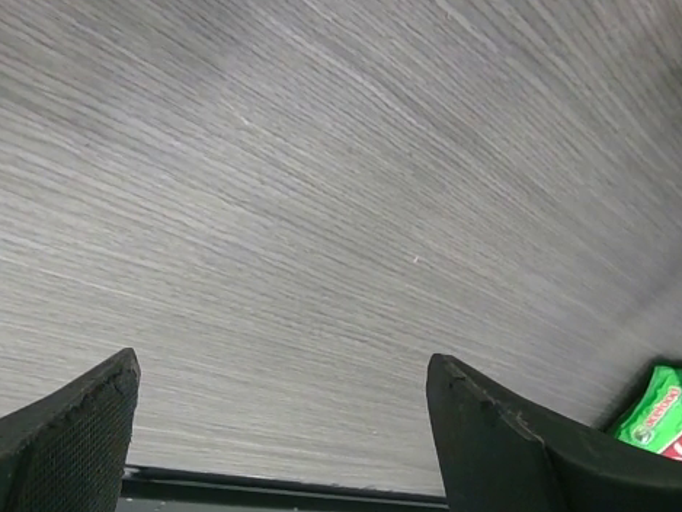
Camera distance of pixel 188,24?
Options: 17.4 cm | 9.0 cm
17.4 cm
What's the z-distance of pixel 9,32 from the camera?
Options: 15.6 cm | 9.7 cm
15.6 cm
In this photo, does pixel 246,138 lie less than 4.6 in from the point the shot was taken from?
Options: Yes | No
No
